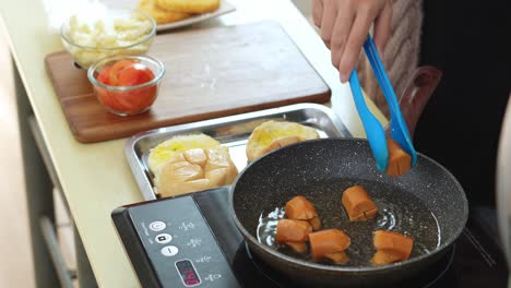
**Give me the depth of pixel (116,84).
A: 1.65 meters
B: 3.20 meters
C: 0.85 meters
D: 0.44 meters**
A

**which is deeper the sausage piece at (328,242) or the stainless steel tray at (229,134)
A: the stainless steel tray
B: the sausage piece**
A

**What's the z-distance of the chopped tomato in bowl at (127,83) from the camera?
A: 0.87 meters
B: 3.12 meters
C: 5.91 meters
D: 1.65 meters**
D

**the depth at the glass bowl at (107,34)?
A: 1.77 meters
B: 6.44 meters
C: 3.38 meters**
A

**Next: depth of pixel (164,31) minus depth of the blue silicone tongs at (371,120).
A: 0.30 meters
B: 0.52 meters**
B

**Please tell me the depth of pixel (151,114) as seen from the camera.
A: 2.97 meters
B: 1.67 meters**
B

**What distance separates the blue silicone tongs at (371,120) from the sausage piece at (328,242)?
A: 0.11 meters
B: 0.16 meters**
B

